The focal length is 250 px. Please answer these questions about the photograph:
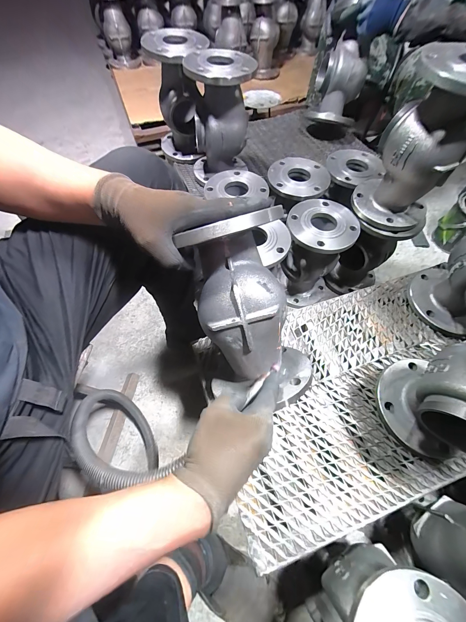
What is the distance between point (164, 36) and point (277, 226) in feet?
1.974

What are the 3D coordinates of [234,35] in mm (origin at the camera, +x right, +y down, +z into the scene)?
(5, -1333, 1215)

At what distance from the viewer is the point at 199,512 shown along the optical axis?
217 mm

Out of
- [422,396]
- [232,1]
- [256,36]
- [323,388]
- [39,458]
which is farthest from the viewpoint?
[256,36]

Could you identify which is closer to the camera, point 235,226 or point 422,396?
point 235,226

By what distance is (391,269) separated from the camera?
931 mm

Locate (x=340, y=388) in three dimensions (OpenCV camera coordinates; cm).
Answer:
(21.9, 15.7, 51.3)

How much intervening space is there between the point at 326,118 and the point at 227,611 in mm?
1382

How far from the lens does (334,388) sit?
1.680ft

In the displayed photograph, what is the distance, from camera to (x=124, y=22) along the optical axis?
1.300 meters

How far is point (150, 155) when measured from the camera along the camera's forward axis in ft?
1.203

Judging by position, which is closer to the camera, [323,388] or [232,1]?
[323,388]

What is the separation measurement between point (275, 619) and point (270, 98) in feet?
4.832

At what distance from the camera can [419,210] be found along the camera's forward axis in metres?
0.617

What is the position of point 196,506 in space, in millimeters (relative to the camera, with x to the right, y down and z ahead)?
(-32, 169, 216)

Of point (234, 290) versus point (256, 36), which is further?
point (256, 36)

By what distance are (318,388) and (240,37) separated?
1.653 meters

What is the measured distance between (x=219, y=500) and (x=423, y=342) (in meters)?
0.568

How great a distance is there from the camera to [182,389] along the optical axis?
696 mm

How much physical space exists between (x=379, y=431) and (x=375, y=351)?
16.2 centimetres

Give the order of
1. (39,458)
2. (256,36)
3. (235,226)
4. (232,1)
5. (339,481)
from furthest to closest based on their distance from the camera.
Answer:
(256,36), (232,1), (339,481), (39,458), (235,226)

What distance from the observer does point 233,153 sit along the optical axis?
0.754 m

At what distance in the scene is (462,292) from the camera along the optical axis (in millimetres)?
508
